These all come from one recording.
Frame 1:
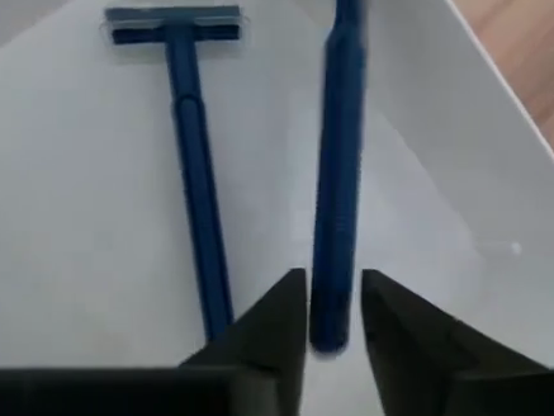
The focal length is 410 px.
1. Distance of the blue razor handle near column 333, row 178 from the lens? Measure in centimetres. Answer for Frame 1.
about 10.1 centimeters
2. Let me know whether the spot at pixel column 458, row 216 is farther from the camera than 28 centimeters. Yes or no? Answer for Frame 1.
no
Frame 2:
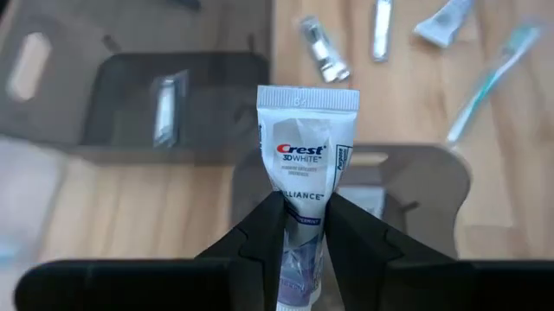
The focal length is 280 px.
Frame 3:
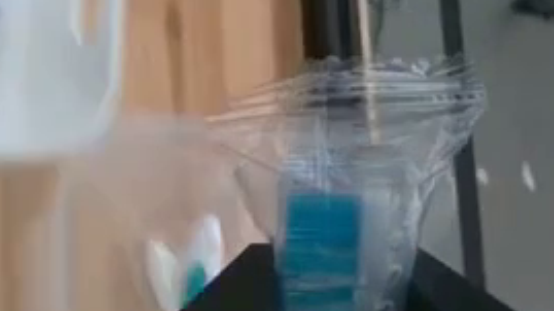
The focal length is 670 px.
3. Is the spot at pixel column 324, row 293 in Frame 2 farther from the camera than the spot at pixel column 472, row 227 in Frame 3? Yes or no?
no
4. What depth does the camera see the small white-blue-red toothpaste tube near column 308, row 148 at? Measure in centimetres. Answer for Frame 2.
about 9.2 centimeters
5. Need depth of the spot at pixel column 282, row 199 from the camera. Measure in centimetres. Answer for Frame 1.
about 14.9 centimeters
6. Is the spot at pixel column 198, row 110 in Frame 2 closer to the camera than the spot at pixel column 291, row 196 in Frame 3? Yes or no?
no
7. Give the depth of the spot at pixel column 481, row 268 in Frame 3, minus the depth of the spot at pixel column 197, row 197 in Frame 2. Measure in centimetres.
128.3 centimeters
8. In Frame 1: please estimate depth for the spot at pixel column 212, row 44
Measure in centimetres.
about 14.4 centimeters
